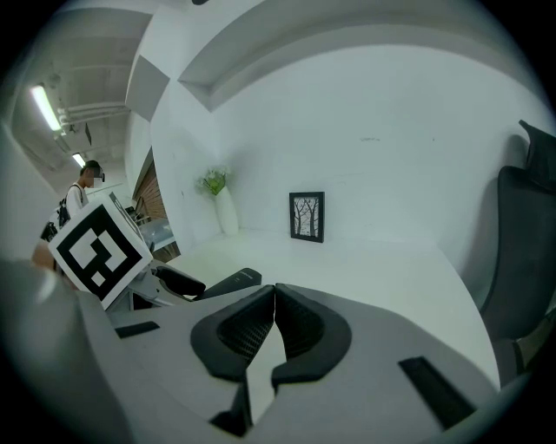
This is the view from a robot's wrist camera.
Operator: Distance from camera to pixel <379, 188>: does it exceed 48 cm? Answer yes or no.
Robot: no
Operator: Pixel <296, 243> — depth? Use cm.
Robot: It's 41.2 cm away.
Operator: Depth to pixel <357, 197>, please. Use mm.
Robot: It's roughly 324 mm from the lens.
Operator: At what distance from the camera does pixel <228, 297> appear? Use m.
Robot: Around 0.081 m.
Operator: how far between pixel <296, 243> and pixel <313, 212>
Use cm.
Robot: About 11.0 cm apart.
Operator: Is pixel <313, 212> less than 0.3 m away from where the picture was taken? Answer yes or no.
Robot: no
